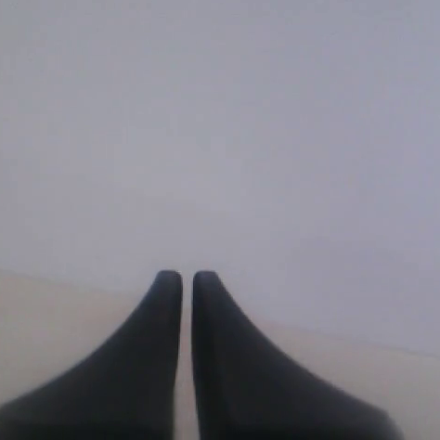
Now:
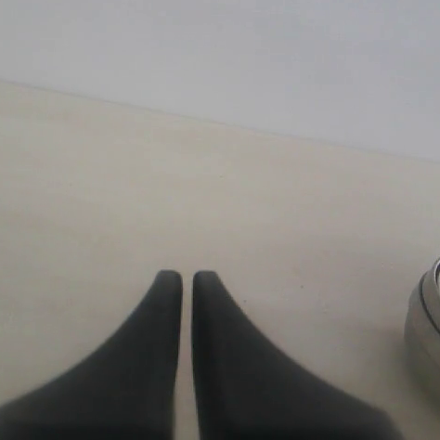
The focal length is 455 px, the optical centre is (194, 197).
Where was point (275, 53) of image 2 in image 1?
[185, 241]
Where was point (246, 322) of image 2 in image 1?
on the gripper
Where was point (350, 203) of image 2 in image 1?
hidden
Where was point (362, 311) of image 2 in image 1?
out of view
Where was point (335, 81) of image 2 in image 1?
[238, 265]
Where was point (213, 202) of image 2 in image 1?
hidden
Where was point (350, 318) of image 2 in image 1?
out of view
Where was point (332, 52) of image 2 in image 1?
[234, 241]
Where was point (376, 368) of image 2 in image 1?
out of view
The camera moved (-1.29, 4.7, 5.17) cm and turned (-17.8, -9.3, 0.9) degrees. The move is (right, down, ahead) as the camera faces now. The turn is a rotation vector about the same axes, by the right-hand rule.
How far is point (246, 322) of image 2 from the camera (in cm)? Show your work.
Match in image 1: it moves with the camera, so can't triangulate
Estimated depth ~ 8.6 cm
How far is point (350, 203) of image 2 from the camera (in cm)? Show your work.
Match in image 1: hidden, so can't triangulate
Estimated depth ~ 56.5 cm
